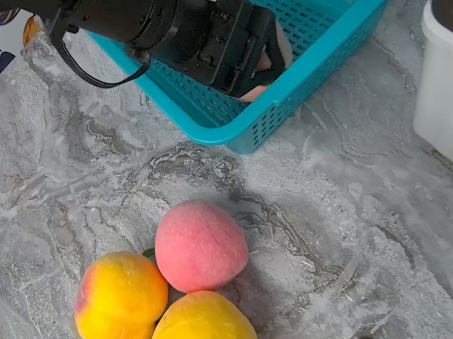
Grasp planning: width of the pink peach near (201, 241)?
7.3 centimetres
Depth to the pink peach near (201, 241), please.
28.4 centimetres
